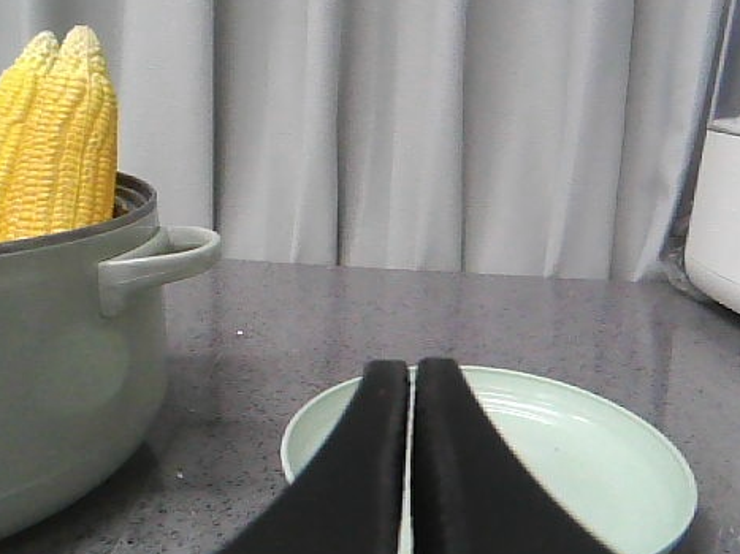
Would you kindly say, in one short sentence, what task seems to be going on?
The robot seems to be moving corn between the pot and the plate.
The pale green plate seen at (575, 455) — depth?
42.3 cm.
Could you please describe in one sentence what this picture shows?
A dark gripper reaches over a pale green plate on a dark speckled countertop, with a grey-green pot of yellow corn on the left, part of a white object on the right and grey curtains behind.
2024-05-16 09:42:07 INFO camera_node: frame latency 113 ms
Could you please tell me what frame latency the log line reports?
113 ms
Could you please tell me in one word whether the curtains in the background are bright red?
Grey.
